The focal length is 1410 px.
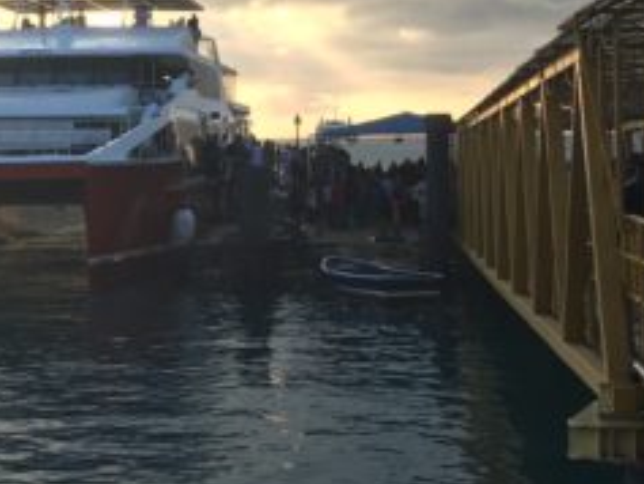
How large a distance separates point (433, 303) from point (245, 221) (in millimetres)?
6834

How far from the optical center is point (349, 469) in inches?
609

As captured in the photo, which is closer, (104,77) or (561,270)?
(561,270)

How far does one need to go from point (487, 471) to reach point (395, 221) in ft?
67.2

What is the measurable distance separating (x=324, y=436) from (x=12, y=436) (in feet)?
12.1

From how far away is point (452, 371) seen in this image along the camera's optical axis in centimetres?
2200

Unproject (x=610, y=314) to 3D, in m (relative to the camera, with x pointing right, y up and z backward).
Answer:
(2.12, -0.53, -11.20)

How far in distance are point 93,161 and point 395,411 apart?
1292cm

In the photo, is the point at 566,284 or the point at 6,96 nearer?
the point at 566,284

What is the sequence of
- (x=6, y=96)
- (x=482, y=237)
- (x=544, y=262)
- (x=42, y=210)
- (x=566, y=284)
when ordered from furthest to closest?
(x=42, y=210)
(x=6, y=96)
(x=482, y=237)
(x=544, y=262)
(x=566, y=284)

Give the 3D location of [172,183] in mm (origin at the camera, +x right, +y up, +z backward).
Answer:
(-3587, 1398, -34031)

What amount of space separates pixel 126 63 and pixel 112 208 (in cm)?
745

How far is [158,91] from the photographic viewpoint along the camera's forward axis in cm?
3653

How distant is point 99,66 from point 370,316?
1271cm

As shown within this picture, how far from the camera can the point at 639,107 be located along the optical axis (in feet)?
97.5

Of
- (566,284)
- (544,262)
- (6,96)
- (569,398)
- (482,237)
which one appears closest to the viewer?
(566,284)

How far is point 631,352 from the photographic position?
12.1 meters

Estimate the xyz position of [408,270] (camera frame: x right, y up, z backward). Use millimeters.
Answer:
(1788, -590, -30879)

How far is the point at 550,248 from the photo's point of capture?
1708 centimetres

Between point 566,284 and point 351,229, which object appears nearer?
point 566,284

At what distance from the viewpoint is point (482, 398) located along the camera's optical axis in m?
19.9

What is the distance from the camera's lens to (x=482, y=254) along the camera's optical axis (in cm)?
2785

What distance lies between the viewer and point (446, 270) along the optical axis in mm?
31230
